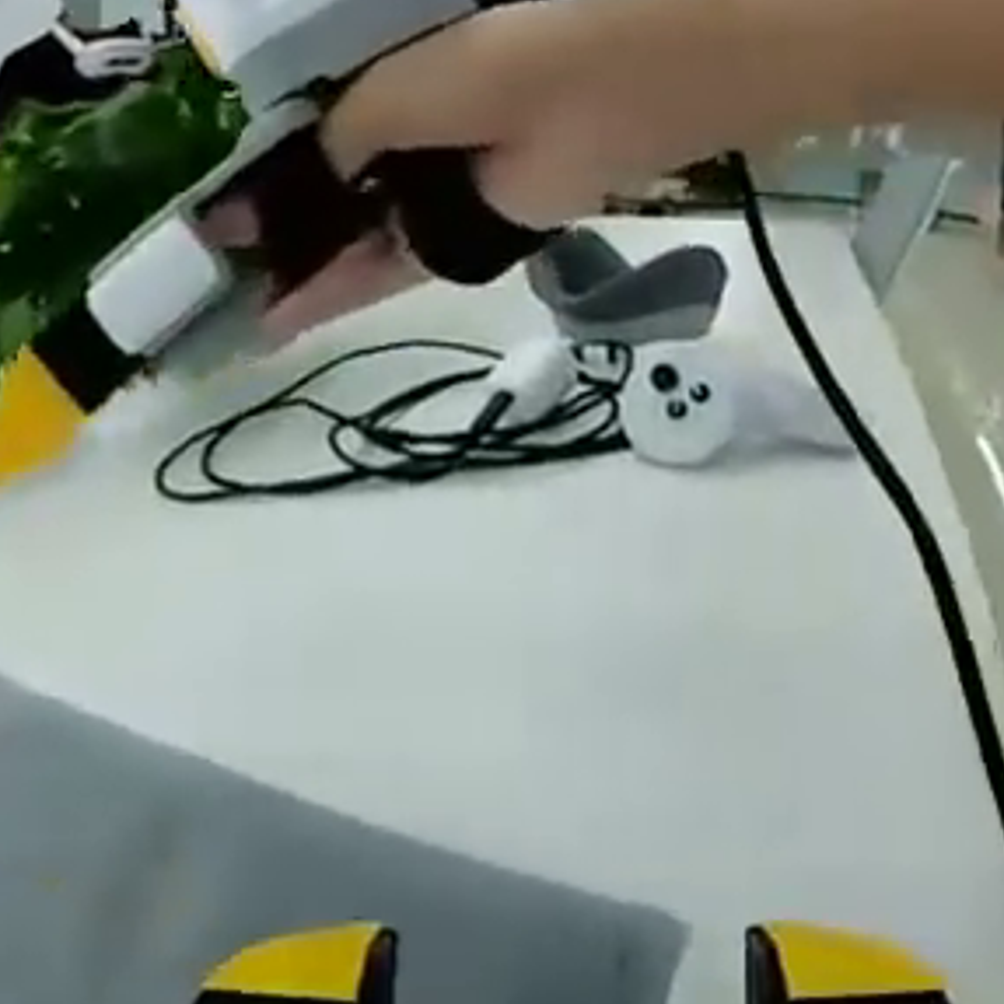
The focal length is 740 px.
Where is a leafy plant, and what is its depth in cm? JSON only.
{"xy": [78, 180], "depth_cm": 32.1}
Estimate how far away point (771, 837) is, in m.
0.194
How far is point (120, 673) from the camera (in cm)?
25.3
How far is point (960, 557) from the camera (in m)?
0.307
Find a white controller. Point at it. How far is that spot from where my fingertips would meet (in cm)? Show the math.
Where the fingertips would meet: at (588, 880), depth ≈ 12.4 cm
White controller: at (697, 407), depth ≈ 37.6 cm
Ahead = object depth - fingertip depth = 37.6 - 12.4 = 25.2 cm
Right of the fingertips ≈ 5.2 cm
Down from the fingertips ≈ -14.8 cm
Straight-line distance = √(ahead² + right² + down²) = √(25.2² + 5.2² + (-14.8)²) = 29.7 cm
